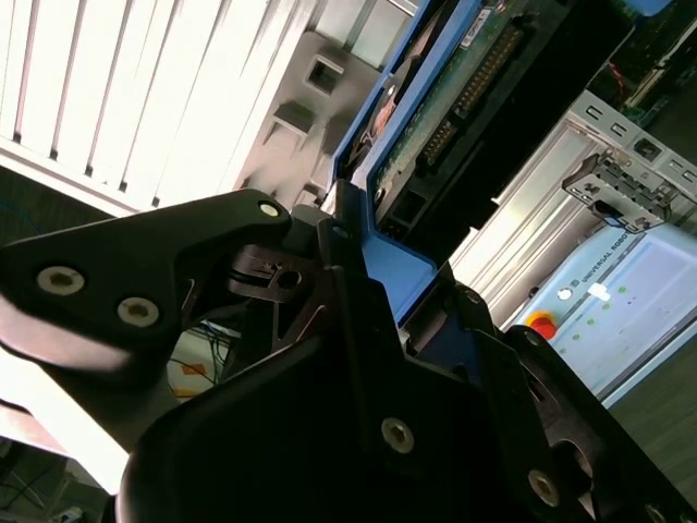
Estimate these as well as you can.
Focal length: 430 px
So how far away from us is the point at 569,325 in this picture? Use centimeters. Reply in plain English.
54.4 centimeters or so.

How far does the point at 303,260 sit from the point at 640,171? Use centimeters. Reply in plain English.
That's roughly 35.2 centimeters.

Estimate, in the real 3D scene, the distance from the point at 436,81 to the point at 569,325. Use centimeters. Reply in plain English.
The distance is about 49.5 centimeters.

What's the camera depth reading for the point at 640,171? Use centimeters. Reply in plain English.
Maybe 34.7 centimeters.

